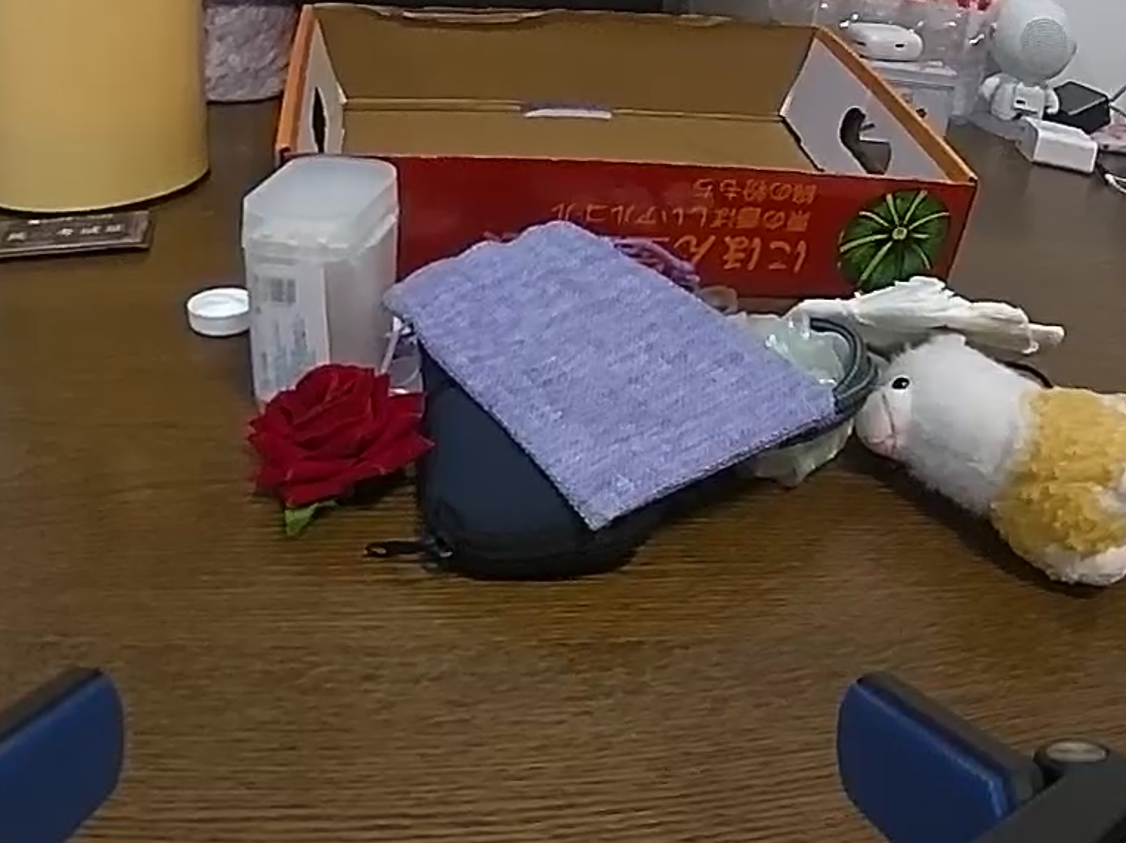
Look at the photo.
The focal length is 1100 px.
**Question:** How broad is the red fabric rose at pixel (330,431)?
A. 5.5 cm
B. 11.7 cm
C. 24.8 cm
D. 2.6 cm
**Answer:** A.

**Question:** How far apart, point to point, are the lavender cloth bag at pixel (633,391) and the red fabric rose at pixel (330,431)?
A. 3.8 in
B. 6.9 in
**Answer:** A.

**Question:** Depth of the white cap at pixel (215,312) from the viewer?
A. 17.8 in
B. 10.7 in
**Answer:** A.

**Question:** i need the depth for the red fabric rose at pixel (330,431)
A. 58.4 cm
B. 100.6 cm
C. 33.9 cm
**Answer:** C.

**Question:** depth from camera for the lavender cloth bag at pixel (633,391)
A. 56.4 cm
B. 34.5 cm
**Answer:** B.

